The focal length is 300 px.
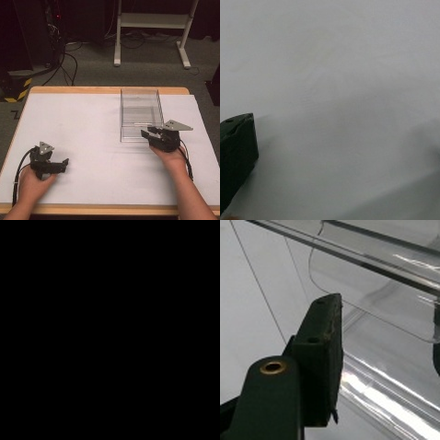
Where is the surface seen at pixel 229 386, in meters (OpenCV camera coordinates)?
(-0.067, 0.038, 0.213)

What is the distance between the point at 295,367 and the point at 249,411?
0.017 metres

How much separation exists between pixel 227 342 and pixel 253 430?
7.79 inches

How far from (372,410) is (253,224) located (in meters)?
0.118

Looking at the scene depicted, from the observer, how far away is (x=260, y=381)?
0.232 ft

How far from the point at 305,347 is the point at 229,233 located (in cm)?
35.0

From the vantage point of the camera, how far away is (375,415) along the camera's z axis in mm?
174

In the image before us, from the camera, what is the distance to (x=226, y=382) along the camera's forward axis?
8.52 inches

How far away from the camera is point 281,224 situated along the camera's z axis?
11.5 centimetres

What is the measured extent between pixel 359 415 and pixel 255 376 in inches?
4.60

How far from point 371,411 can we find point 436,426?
0.037 m

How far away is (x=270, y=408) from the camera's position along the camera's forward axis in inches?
2.45

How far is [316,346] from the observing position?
7.6 cm

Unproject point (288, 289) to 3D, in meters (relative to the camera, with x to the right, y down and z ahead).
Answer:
(-0.020, -0.020, 0.154)

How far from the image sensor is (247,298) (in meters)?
0.280

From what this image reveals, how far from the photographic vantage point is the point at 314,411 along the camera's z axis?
83mm

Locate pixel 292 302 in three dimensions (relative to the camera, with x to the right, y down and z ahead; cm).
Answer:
(-1.9, -1.5, 16.1)

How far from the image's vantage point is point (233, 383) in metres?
0.214
